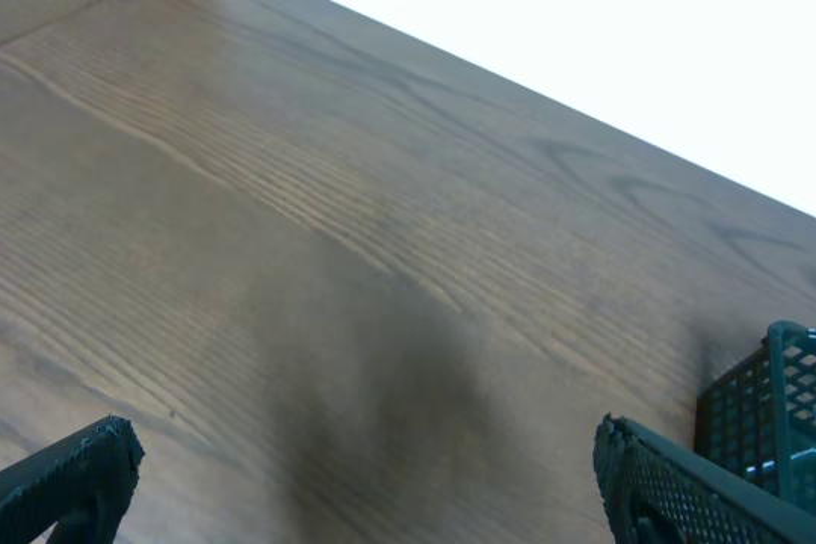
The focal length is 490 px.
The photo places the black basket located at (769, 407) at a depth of thirty centimetres.
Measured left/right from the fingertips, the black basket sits twenty-five centimetres to the right.
